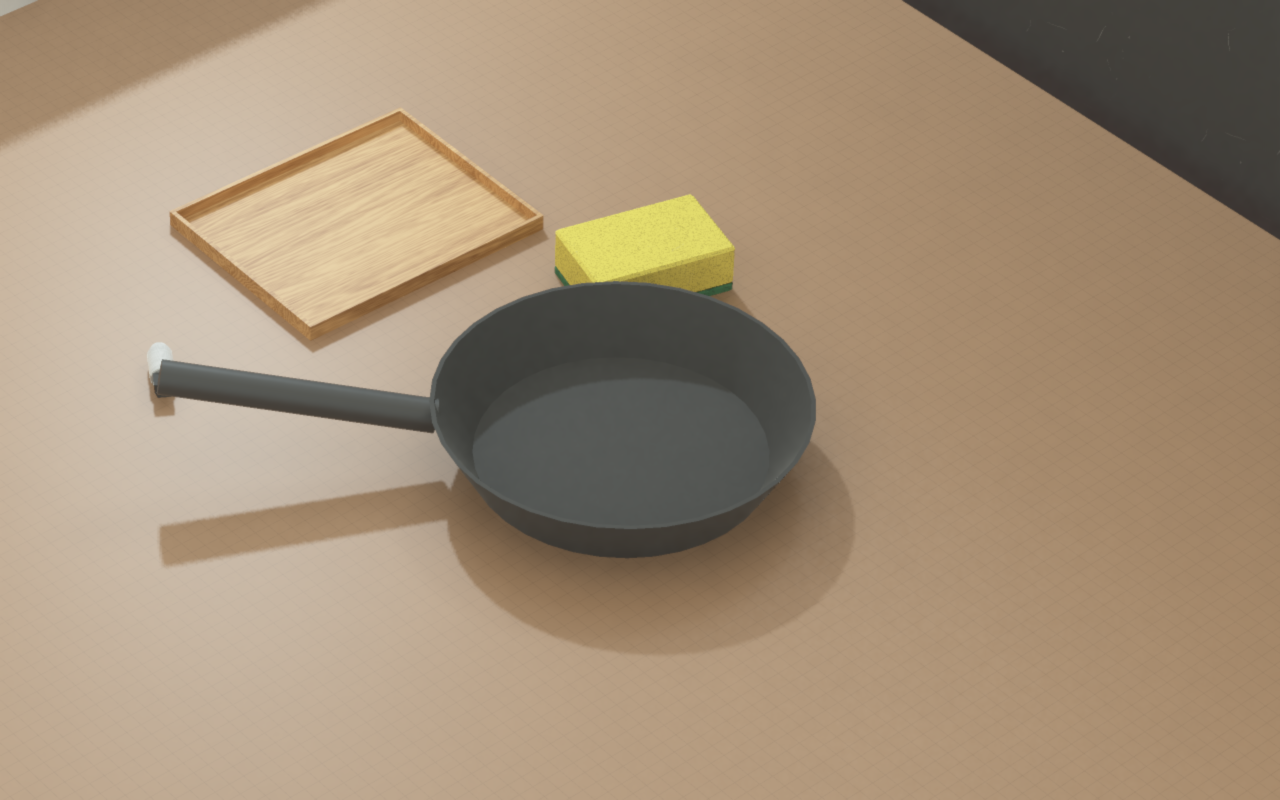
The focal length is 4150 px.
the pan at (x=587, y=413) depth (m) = 2.62
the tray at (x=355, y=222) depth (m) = 2.77
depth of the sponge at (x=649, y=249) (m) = 2.70
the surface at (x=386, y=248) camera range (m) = 2.75
